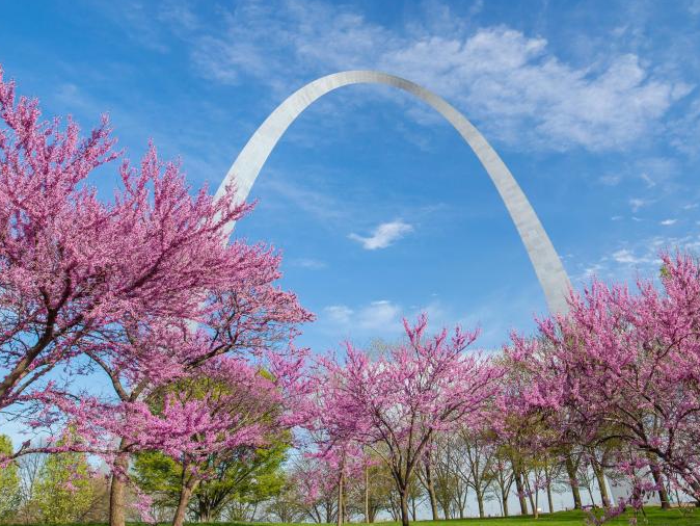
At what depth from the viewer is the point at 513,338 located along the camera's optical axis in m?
13.2

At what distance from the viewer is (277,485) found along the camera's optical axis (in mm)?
29985

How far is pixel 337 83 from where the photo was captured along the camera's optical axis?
128 ft

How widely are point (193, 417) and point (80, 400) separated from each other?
5.26 ft

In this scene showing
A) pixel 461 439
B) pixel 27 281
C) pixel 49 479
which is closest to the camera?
pixel 27 281

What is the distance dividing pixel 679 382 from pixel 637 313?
134cm

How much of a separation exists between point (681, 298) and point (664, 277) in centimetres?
605

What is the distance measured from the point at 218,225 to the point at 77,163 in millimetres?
2196

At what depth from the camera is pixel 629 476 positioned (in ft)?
36.9

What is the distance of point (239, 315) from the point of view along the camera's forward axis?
13.1 meters

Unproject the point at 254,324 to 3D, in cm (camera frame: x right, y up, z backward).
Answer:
(-223, -141, -1333)

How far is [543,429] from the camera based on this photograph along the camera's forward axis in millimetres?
12944

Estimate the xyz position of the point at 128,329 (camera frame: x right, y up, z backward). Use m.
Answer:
(-3.38, -0.99, -8.57)

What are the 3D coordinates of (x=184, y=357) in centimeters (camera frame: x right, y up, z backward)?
(-381, -213, -1308)

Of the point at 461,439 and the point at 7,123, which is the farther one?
the point at 461,439

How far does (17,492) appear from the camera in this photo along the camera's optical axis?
127 ft

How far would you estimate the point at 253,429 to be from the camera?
43.8 ft

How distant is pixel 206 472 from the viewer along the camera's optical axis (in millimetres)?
17570

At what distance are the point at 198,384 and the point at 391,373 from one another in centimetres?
919

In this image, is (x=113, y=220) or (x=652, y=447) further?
(x=652, y=447)

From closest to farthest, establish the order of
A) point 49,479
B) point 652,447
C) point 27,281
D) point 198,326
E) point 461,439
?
point 27,281 < point 652,447 < point 198,326 < point 49,479 < point 461,439

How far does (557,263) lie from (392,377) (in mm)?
23881

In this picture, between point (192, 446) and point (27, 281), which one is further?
point (192, 446)
